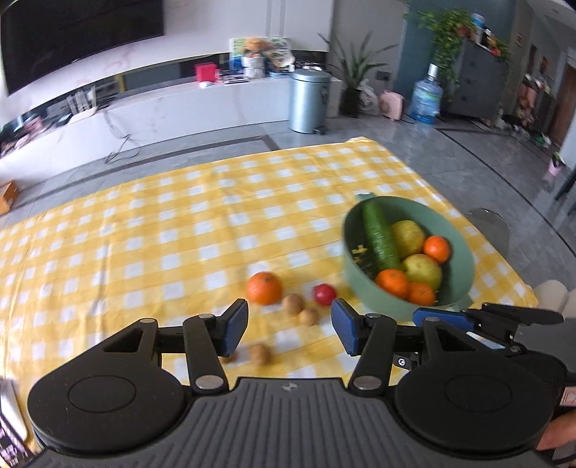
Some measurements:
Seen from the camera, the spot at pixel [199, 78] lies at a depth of 148 cm.
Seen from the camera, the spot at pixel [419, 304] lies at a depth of 29 cm.
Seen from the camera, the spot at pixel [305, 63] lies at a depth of 169 cm.
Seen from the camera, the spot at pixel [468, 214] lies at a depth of 72 cm.
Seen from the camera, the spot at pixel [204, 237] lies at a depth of 42 cm.
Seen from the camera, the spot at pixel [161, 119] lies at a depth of 142 cm.
